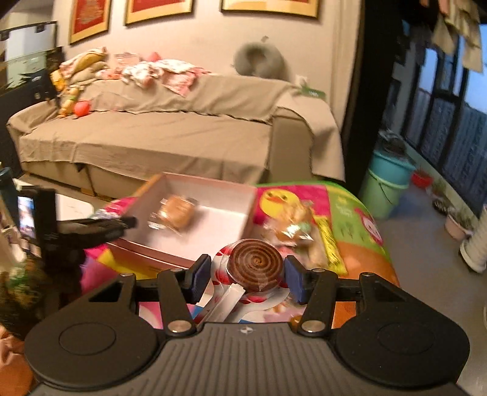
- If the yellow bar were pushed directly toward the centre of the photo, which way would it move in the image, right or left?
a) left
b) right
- a
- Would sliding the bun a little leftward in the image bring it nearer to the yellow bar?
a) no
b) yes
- a
